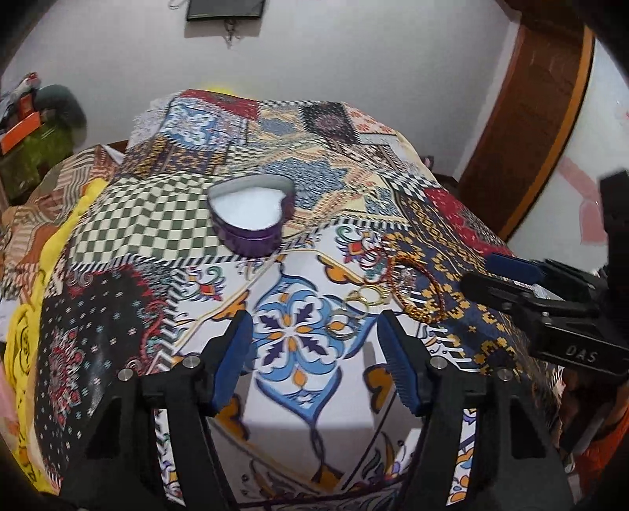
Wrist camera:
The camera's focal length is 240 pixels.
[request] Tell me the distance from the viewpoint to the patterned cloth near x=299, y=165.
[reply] 14.0 inches
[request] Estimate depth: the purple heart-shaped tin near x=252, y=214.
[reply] 9.4 inches
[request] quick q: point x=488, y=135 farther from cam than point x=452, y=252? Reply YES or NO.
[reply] YES
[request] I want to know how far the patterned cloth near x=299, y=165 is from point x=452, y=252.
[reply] 9.9 inches
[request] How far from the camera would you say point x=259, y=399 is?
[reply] 4.3 inches
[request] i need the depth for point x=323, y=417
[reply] 4.0 inches
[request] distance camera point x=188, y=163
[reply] 15.0 inches
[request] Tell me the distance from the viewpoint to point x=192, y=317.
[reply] 6.7 inches
